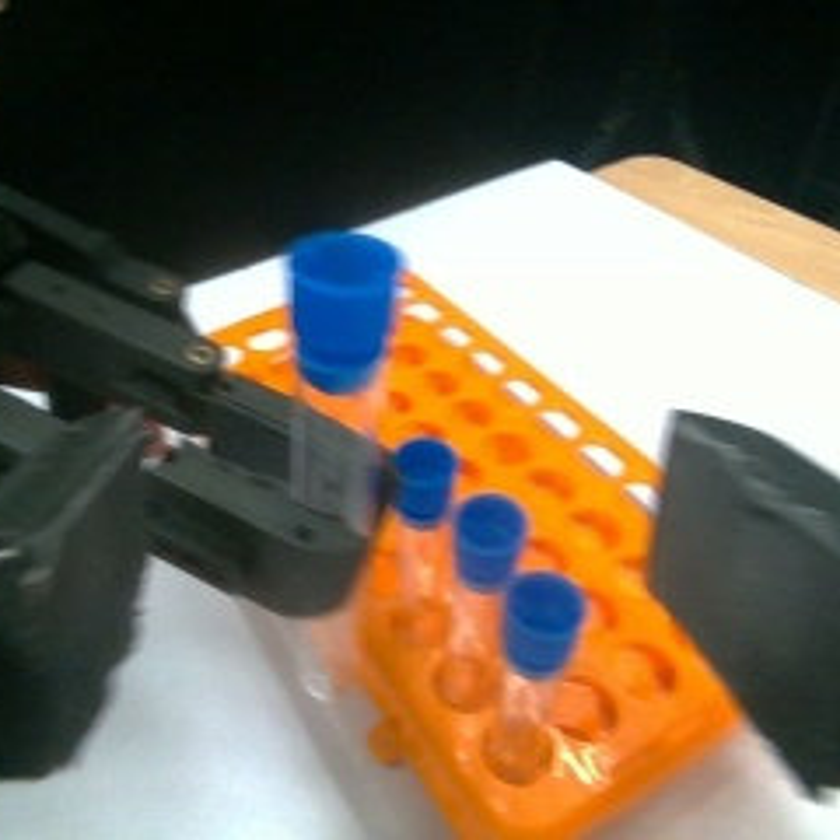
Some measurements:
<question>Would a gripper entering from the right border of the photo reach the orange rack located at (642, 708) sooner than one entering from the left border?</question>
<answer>Yes</answer>
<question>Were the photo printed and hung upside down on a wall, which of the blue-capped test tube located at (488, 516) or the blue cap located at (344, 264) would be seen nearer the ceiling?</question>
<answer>The blue-capped test tube</answer>
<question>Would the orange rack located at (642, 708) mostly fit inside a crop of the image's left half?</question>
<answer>No</answer>
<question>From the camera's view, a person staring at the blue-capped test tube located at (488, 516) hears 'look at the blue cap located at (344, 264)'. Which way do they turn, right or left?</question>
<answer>Left</answer>
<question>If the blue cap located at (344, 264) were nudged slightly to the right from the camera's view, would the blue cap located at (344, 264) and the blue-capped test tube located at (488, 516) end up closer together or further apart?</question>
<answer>Closer together</answer>
